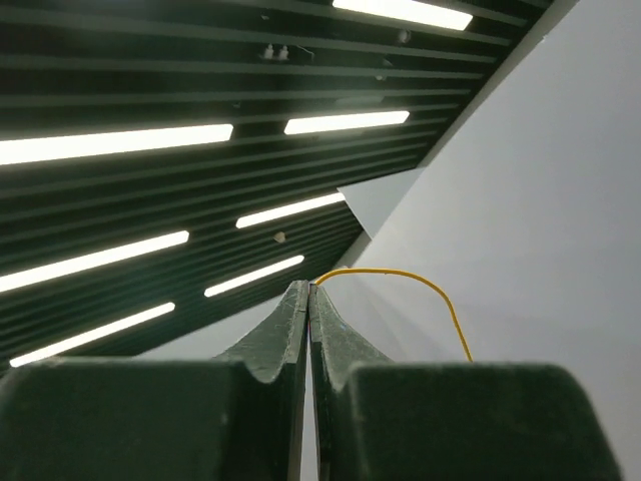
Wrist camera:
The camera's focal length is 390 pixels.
Which is the more faraway one, the point at x=256, y=96 or the point at x=317, y=212? Return JSON.
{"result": "point at x=317, y=212"}
Would the point at x=124, y=340 be farther from the viewpoint than the point at x=182, y=241? Return JSON.
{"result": true}
Say the depth of the point at x=106, y=321. In cm, please. Return JSON.
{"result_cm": 275}
The point at x=74, y=22 and the point at x=585, y=283: which one is nearer to the camera? Return JSON.
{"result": "point at x=585, y=283"}
What's the length of the vector from the point at x=74, y=22 to the point at x=585, y=283, in cm? Return JSON.
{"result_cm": 153}
